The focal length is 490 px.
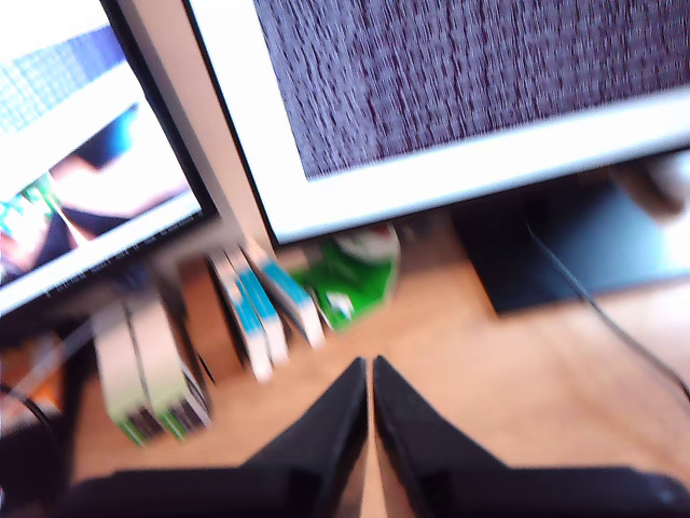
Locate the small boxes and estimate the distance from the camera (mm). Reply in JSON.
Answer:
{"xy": [259, 313], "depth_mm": 453}

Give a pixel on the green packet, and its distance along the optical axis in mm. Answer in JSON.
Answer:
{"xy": [350, 282], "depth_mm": 525}

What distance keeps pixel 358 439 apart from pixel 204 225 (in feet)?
1.282

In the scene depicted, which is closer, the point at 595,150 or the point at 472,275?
the point at 595,150

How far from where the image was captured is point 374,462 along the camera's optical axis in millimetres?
374

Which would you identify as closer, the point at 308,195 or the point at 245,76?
the point at 245,76

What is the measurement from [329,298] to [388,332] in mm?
74

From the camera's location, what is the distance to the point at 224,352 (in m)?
0.444

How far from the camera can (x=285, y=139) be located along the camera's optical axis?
0.369 meters

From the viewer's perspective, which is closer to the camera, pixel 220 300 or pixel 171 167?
pixel 171 167

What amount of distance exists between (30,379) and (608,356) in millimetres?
515

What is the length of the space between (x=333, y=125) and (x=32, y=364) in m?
0.374

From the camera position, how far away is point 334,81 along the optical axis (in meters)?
0.348

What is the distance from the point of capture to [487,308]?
0.467 m

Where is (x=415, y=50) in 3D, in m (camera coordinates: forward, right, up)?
(0.342, 0.041, 0.153)

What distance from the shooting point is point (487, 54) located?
0.348m

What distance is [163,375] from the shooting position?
1.376 ft

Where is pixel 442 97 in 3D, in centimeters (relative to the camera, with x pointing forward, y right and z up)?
(36.2, 6.3, 12.7)

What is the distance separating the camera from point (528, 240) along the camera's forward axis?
0.518 m
